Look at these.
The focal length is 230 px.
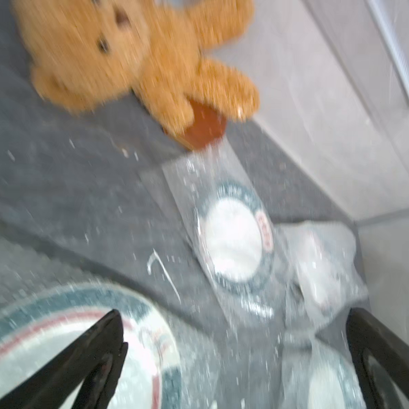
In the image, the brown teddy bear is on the left.
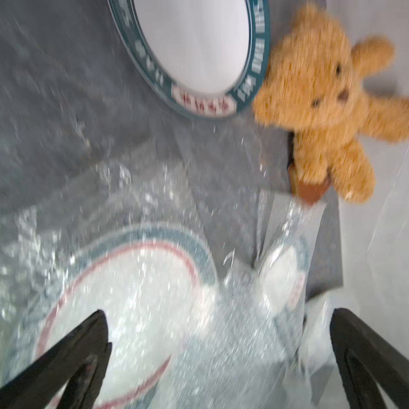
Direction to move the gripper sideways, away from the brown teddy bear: left.
